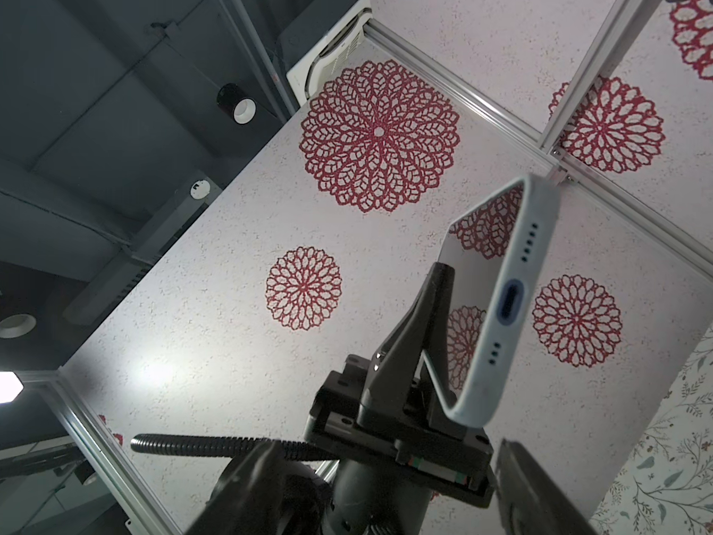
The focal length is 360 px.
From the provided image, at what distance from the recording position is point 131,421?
2.604 feet

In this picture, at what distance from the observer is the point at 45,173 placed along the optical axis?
2602mm

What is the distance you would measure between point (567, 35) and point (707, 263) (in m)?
0.490

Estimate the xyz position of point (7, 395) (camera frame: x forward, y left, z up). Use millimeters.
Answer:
(705, 612, -212)

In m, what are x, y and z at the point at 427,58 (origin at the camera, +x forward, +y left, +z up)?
(0.833, -0.174, 0.470)

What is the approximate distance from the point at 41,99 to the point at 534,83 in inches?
113.37

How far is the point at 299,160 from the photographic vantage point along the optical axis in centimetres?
86.6

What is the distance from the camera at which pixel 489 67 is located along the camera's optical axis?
70.9cm

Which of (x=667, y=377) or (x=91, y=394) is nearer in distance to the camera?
(x=667, y=377)

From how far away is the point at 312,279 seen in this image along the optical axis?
0.790m

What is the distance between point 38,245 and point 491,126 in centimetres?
263.0

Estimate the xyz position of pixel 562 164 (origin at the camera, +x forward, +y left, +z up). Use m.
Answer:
(0.720, -0.445, 0.208)

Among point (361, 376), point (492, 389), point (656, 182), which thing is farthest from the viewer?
point (656, 182)

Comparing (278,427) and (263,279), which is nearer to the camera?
(278,427)

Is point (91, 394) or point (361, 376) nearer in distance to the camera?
point (361, 376)

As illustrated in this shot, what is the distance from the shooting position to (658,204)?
0.640 meters

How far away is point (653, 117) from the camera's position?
1.734 ft

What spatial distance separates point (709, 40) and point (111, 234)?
3061 millimetres

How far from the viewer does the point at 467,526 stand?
0.633 meters

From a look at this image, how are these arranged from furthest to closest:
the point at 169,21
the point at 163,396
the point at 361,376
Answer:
the point at 169,21, the point at 163,396, the point at 361,376

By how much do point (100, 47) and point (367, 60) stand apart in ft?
7.739

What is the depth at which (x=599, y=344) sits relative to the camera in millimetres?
656

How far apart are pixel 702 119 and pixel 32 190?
2995 millimetres
